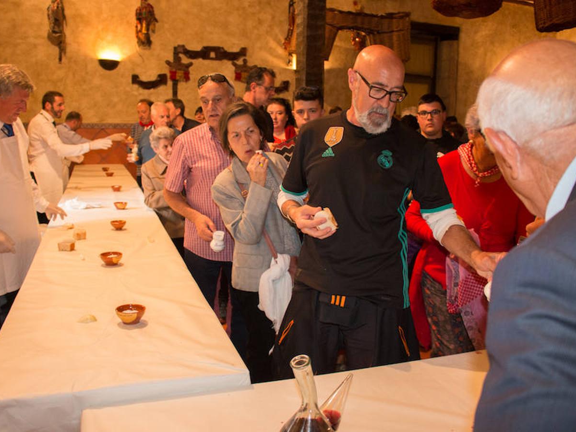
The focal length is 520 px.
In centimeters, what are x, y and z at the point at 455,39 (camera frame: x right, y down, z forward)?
(342, -361, 1071)

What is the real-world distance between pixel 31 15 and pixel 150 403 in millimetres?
9053

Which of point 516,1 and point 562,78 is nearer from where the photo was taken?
point 562,78

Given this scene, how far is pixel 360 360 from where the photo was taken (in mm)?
1928

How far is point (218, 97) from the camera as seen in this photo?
315cm

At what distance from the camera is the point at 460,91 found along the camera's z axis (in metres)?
10.7

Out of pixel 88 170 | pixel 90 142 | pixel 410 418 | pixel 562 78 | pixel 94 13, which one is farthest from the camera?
pixel 94 13

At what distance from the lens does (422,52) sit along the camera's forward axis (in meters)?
10.8

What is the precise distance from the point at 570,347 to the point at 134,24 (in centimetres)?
973

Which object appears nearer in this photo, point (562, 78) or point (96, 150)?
point (562, 78)

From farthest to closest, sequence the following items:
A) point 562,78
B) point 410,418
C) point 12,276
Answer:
1. point 12,276
2. point 410,418
3. point 562,78

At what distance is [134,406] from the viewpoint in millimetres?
1284

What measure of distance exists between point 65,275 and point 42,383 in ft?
3.42

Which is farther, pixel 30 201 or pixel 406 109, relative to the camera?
pixel 406 109

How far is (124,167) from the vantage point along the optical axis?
305 inches

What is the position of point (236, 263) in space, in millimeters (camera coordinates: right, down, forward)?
(-254, 233, 2567)

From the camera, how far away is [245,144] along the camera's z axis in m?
2.63

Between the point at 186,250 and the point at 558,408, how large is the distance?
255 cm

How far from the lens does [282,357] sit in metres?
2.04

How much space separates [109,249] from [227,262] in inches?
25.6

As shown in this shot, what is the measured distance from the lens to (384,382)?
1466 mm

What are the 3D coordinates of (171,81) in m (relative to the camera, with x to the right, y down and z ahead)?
(-2.12, -2.45, 9.46)

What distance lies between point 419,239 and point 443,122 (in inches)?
61.7
